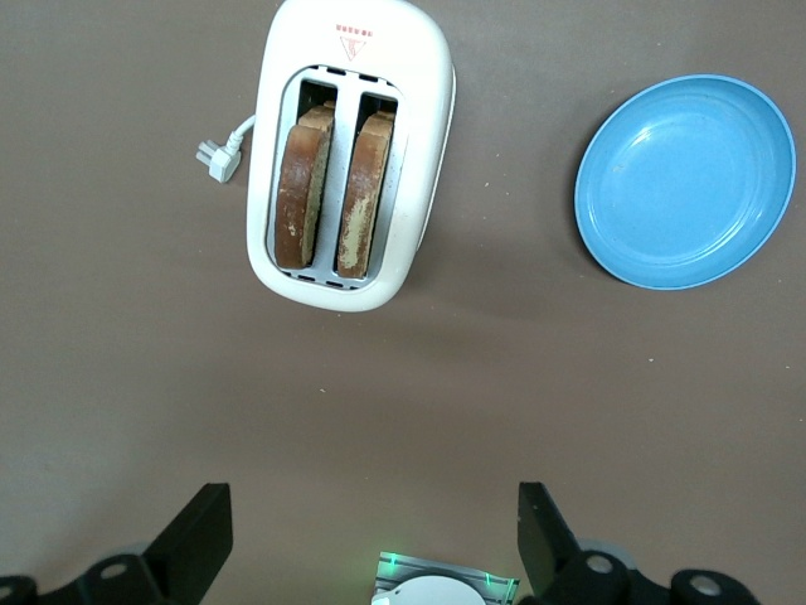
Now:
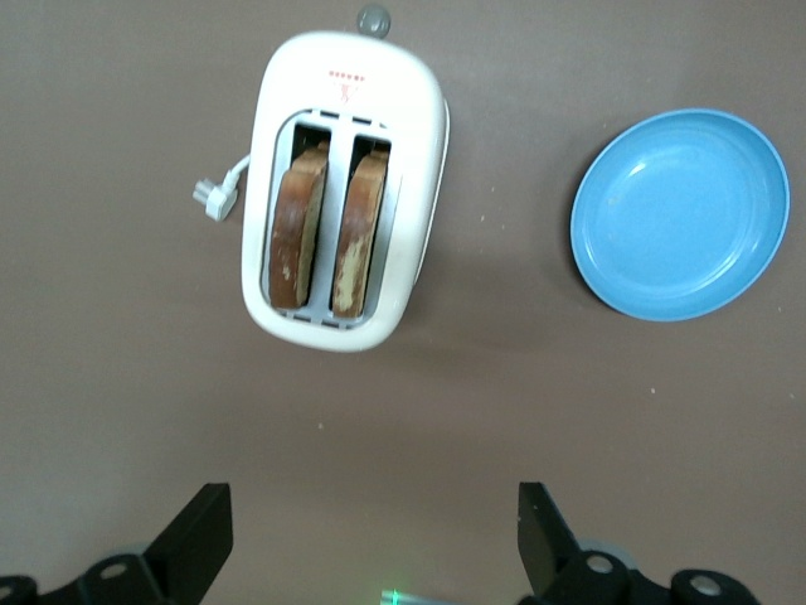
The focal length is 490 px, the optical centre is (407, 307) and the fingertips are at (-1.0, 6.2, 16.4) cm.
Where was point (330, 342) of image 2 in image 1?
[334, 301]
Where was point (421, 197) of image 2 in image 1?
[427, 157]
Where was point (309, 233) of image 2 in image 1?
[314, 191]
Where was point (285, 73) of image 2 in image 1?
[291, 26]
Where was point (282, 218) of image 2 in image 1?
[288, 174]
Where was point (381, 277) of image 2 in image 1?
[385, 238]
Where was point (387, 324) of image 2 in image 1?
[391, 284]
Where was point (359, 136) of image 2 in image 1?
[366, 94]
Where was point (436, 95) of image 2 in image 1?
[444, 52]
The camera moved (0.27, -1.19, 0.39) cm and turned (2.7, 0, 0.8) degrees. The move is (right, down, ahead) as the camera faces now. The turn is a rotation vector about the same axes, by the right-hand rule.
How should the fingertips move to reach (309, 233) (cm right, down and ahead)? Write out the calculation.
Same point in image 1: (314, 191)
Lens distortion: small
Corrected for the turn = (314, 191) rotated by (-2.7, 0, -0.8) degrees = (313, 216)
Disparity in y = 216 - 233 = -17 px
Pixels from centre = 216 - 307 = -91 px
Depth = (focal length * move down - pixels from centre * move ahead) / disparity = (490 * (-1.19) - (-91) * 0.39) / (-17) = (-583.1 - (-35.49)) / (-17) = -547.61 / (-17) = 32.2 cm
Right of the camera = (x - centre x) * depth / focal length = (309 - 407) * 32.2 / 490 = -6.4 cm
Down from the camera = (y - centre y) * depth / focal length = (233 - 307) * 32.2 / 490 = -4.9 cm
Offset = (right, down, depth) - fingertips = (-6.4, -4.9, 32.2) - (-1.0, 6.2, 16.4) = (-5.4, -11.1, 15.8) cm
Between the fingers? no
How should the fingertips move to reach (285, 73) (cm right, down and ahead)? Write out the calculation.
Same point in image 1: (291, 26)
Lens distortion: small
Corrected for the turn = (291, 26) rotated by (-2.7, 0, -0.8) degrees = (290, 57)
Disparity in y = 57 - 73 = -16 px
Pixels from centre = 57 - 307 = -250 px
Depth = (focal length * move down - pixels from centre * move ahead) / disparity = (490 * (-1.19) - (-250) * 0.39) / (-16) = (-583.1 - (-97.5)) / (-16) = -485.6 / (-16) = 30.4 cm
Right of the camera ≈ -7.6 cm
Down from the camera ≈ -14.7 cm
Offset = (right, down, depth) - fingertips = (-7.6, -14.7, 30.4) - (-1.0, 6.2, 16.4) = (-6.6, -20.9, 14.0) cm
Between the fingers? no
